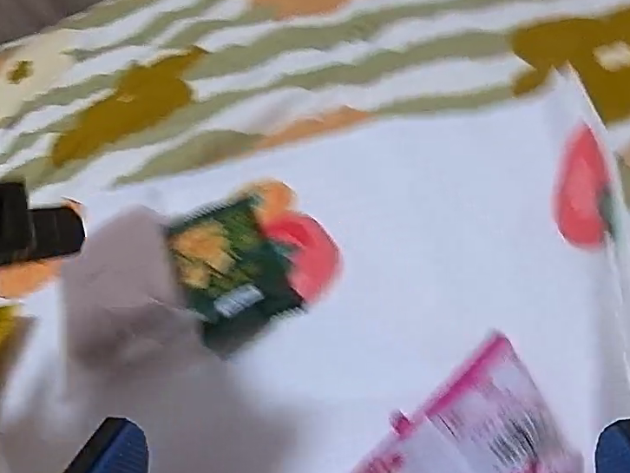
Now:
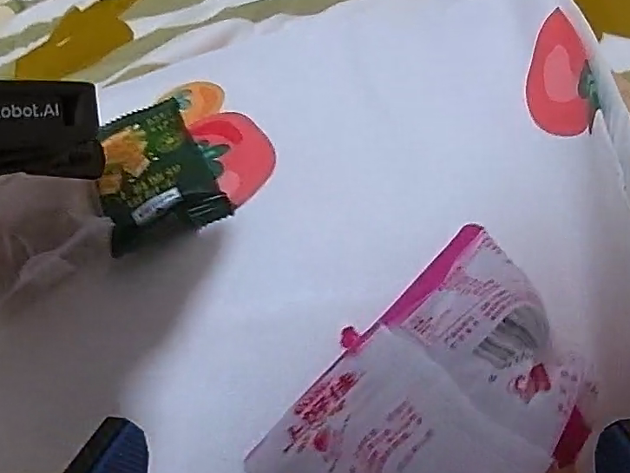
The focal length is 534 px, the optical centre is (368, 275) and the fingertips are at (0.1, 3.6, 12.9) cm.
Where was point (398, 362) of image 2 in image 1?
[434, 449]
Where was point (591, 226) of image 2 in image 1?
[596, 336]
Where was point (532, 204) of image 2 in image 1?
[551, 310]
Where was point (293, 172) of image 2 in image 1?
[356, 276]
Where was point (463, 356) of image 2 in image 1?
[481, 449]
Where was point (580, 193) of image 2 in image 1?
[591, 304]
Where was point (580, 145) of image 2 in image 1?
[595, 259]
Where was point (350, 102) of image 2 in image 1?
[404, 212]
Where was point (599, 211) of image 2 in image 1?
[601, 325]
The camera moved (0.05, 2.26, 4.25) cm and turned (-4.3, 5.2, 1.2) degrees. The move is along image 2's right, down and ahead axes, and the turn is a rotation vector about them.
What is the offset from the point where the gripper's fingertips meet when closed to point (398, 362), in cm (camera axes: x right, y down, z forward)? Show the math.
Same point in image 1: (434, 449)
Lens distortion: too large to triangulate
Depth ≈ 12.3 cm
Right of the camera = (x − centre x) × depth / focal length = (398 − 368) × 12.3 / 534 = 0.7 cm
Down from the camera = (y − centre y) × depth / focal length = (362 − 275) × 12.3 / 534 = 2.0 cm
From the fingertips = (right, down, depth) − fingertips = (0.7, 2.0, 12.3) − (0.1, 3.6, 12.9) = (0.6, -1.6, -0.6) cm
Between the fingers? maybe
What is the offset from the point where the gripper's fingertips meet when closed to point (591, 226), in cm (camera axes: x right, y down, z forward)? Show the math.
Same point in image 1: (596, 336)
Lens distortion: too large to triangulate
Depth ≈ 15.9 cm
Right of the camera ≈ 7.1 cm
Down from the camera ≈ -1.6 cm
From the fingertips = (right, down, depth) − fingertips = (7.1, -1.6, 15.9) − (0.1, 3.6, 12.9) = (7.0, -5.2, 3.0) cm
Between the fingers? no
